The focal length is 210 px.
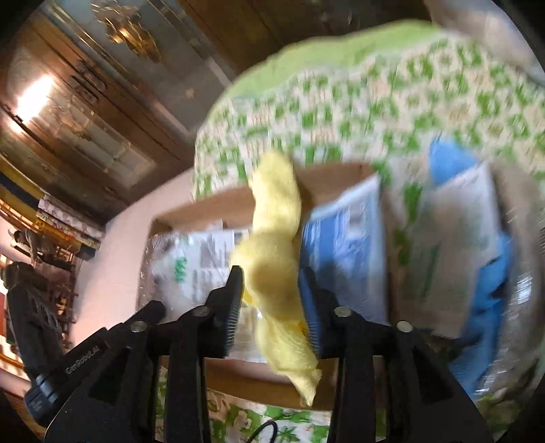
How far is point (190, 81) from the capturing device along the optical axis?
30.57 inches

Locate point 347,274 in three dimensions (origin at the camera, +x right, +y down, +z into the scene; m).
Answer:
(0.047, 0.032, 0.120)

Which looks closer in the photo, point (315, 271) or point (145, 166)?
point (315, 271)

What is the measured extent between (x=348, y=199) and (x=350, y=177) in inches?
1.77

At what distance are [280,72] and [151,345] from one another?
1.333 feet

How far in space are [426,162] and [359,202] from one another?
104 millimetres

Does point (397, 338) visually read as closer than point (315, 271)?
Yes

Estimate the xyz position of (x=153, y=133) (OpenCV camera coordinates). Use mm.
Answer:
(-676, -520, 1007)

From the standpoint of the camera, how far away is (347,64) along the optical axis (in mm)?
237

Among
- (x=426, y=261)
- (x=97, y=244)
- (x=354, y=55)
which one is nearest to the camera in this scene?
(x=426, y=261)

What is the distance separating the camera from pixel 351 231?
126 mm

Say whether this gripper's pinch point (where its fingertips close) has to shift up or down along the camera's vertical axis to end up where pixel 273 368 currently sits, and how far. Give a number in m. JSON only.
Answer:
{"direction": "down", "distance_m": 0.063}

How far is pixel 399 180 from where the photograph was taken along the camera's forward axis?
0.163m

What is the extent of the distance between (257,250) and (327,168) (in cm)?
9.4

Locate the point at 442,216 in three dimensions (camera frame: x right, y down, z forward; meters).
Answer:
(0.140, -0.005, 0.128)

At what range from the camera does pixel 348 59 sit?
238mm

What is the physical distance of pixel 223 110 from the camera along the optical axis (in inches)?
13.29

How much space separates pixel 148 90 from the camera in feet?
2.517

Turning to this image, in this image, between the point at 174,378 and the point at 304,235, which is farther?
the point at 304,235

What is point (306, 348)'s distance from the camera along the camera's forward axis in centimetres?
11.3

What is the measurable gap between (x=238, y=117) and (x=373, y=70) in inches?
8.77

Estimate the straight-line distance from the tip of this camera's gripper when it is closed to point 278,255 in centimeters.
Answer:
1.7

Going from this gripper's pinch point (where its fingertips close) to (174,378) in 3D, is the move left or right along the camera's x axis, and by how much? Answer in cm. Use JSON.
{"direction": "left", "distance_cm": 3.0}

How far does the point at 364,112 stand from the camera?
8.07 inches

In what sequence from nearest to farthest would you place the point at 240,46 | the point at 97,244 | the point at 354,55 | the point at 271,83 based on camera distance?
the point at 354,55 < the point at 271,83 < the point at 240,46 < the point at 97,244

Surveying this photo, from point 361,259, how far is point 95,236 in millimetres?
2515

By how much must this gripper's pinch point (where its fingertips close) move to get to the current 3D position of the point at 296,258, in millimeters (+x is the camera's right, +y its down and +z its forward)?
(19, -9, 29)
